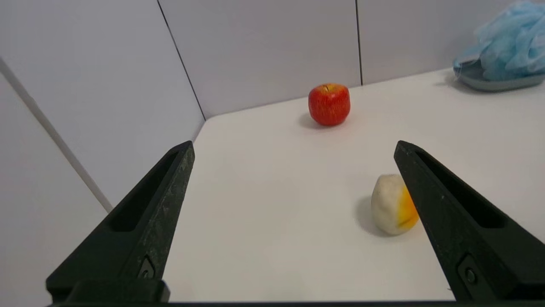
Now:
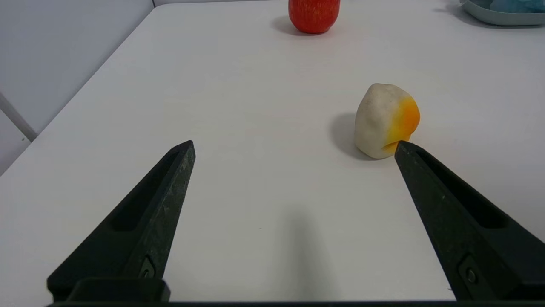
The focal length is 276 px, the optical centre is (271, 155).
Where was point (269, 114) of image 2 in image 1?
[304, 205]
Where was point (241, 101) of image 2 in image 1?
[281, 196]
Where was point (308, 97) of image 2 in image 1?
[334, 185]
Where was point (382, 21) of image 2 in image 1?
[390, 104]
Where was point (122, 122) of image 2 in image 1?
[194, 224]
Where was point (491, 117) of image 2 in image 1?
[494, 184]
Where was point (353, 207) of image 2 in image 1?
[379, 280]
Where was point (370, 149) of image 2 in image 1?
[387, 228]
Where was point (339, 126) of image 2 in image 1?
[361, 209]
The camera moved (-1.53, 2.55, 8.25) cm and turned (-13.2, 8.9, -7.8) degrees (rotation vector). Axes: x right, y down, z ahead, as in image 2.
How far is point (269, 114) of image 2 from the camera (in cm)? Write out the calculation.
Match in image 1: (304, 205)
Lens distortion: small
With the camera's turn undone = (304, 205) rotated by (13.2, -8.9, 7.8) degrees = (258, 142)
Disparity in y = 142 − 114 = 28 px
Pixels from centre = 142 − 155 = -13 px
Depth = (focal length × move down − pixels from centre × move ahead) / disparity = (276 × 2.55 − (-13) × 8.25) / 28 = (703.8 − (-107.25)) / 28 = 811.05 / 28 = 29.0 cm
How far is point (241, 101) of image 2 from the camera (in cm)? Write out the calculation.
Match in image 1: (281, 196)
Lens distortion: small
With the camera's turn undone = (281, 196) rotated by (13.2, -8.9, 7.8) degrees = (237, 130)
Disparity in y = 130 − 101 = 29 px
Pixels from centre = 130 − 155 = -25 px
Depth = (focal length × move down − pixels from centre × move ahead) / disparity = (276 × 2.55 − (-25) × 8.25) / 29 = (703.8 − (-206.25)) / 29 = 910.05 / 29 = 31.4 cm
